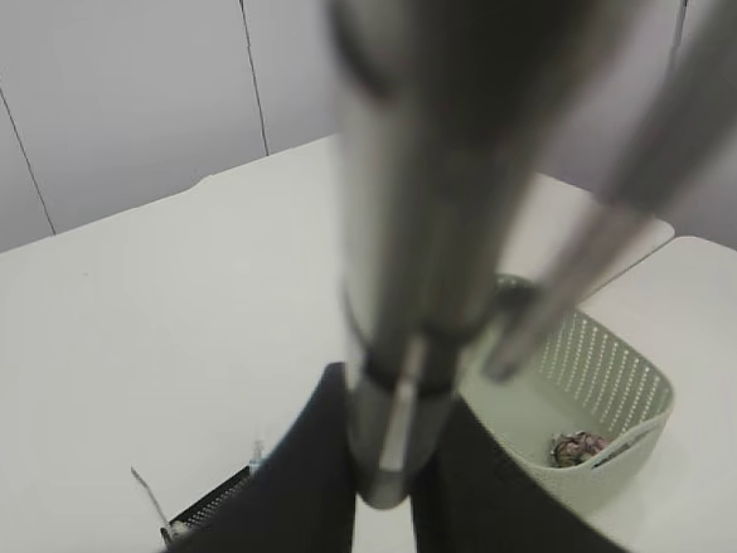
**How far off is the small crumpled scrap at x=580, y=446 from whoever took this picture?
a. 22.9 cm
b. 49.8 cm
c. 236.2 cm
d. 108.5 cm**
b.

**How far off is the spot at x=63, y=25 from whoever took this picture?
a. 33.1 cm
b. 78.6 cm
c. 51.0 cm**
b.

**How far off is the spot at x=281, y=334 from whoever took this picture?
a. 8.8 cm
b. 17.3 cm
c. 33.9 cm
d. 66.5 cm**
d.

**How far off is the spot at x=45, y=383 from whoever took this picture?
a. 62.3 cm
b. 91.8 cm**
a.

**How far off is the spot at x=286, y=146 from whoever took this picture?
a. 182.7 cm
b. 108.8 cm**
b.

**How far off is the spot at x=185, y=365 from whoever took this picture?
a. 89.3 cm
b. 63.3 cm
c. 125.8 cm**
b.

